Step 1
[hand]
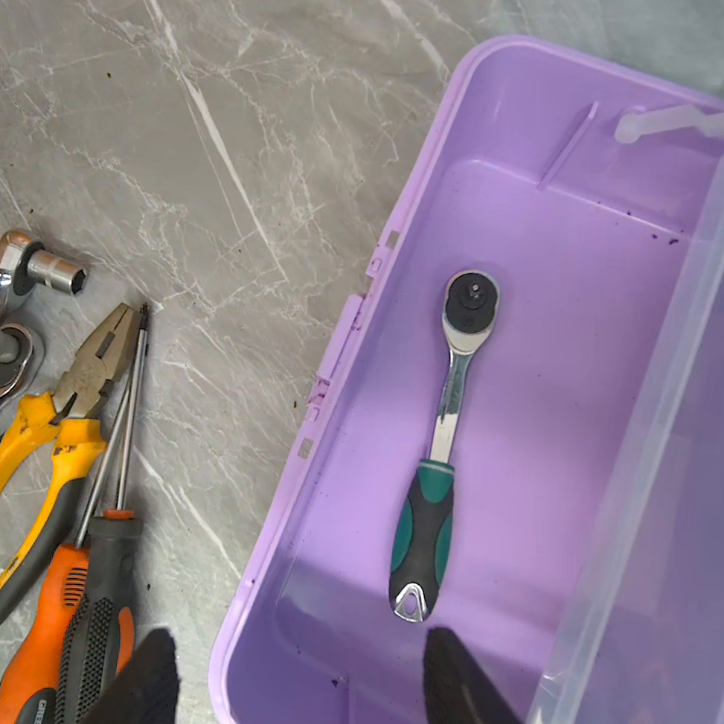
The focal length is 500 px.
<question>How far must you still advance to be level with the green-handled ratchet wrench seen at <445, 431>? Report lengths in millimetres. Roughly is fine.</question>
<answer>136</answer>
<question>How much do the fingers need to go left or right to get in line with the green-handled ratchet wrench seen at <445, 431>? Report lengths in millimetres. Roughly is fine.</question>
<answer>right: 71</answer>
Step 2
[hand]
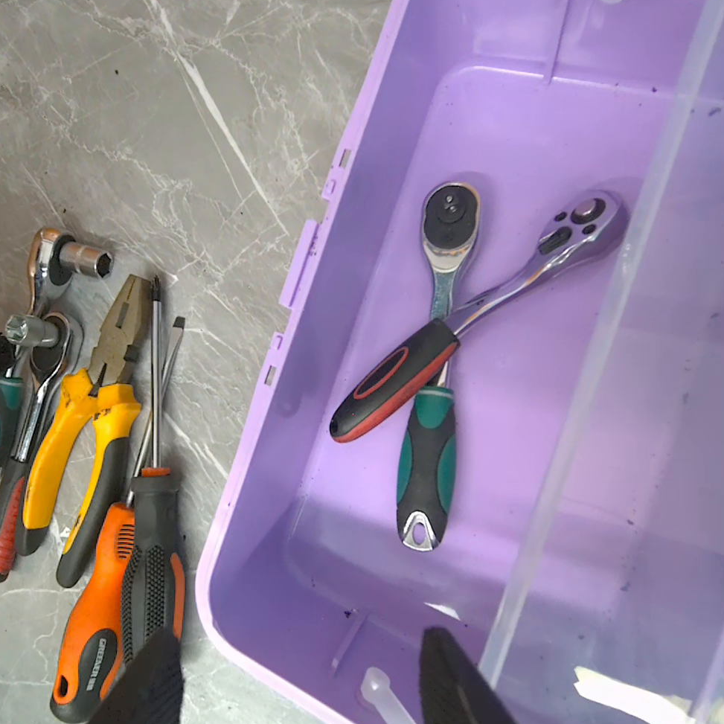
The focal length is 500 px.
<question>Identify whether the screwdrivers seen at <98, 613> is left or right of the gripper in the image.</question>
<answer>left</answer>
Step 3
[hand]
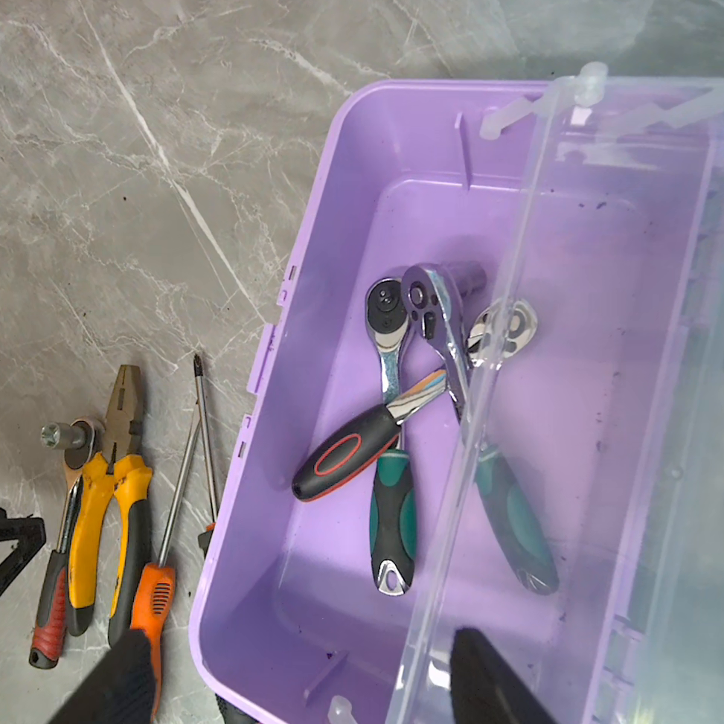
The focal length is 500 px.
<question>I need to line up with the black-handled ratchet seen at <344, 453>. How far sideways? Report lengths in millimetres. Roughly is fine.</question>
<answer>right: 26</answer>
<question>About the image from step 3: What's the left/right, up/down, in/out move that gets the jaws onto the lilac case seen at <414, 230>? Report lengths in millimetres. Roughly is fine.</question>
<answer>right: 70, up: 24 and forward: 230</answer>
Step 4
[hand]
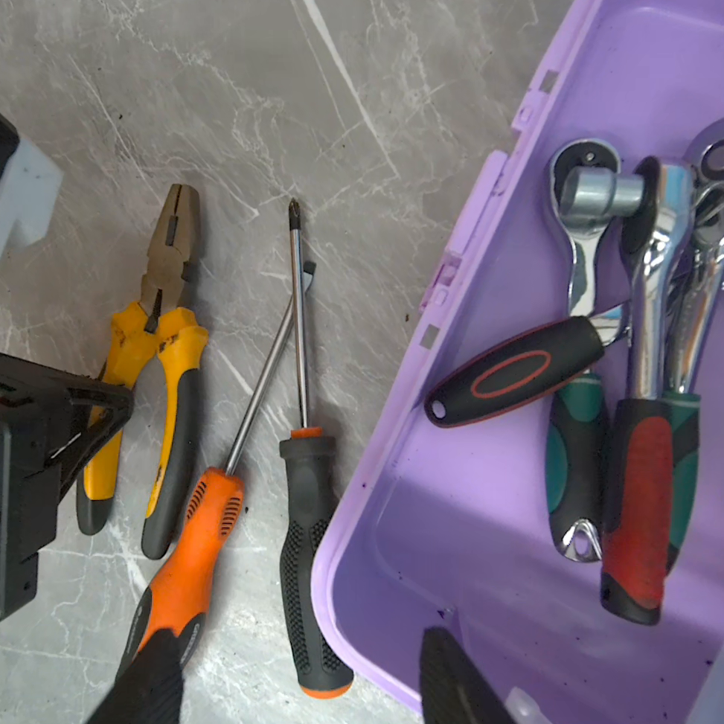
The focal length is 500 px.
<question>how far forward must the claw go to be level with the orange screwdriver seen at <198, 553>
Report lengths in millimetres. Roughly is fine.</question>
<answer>101</answer>
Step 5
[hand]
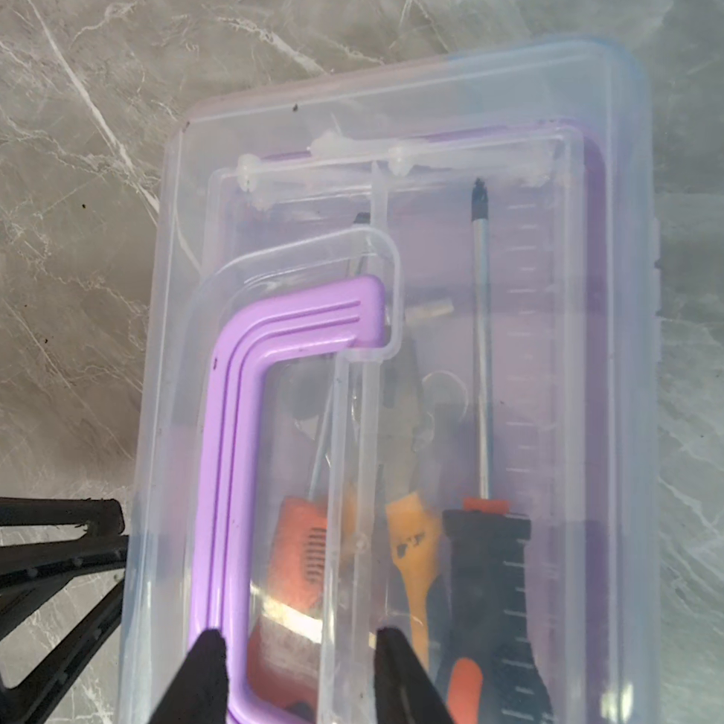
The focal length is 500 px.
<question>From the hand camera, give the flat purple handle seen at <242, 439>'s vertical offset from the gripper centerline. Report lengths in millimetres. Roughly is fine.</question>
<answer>up: 5</answer>
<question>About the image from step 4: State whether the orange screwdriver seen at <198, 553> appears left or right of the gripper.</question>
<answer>left</answer>
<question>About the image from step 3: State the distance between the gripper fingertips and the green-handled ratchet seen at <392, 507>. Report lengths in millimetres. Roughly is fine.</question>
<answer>163</answer>
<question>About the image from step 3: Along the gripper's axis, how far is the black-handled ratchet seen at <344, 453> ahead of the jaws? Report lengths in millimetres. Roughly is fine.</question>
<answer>148</answer>
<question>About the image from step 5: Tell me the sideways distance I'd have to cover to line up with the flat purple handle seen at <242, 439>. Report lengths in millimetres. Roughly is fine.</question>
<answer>left: 15</answer>
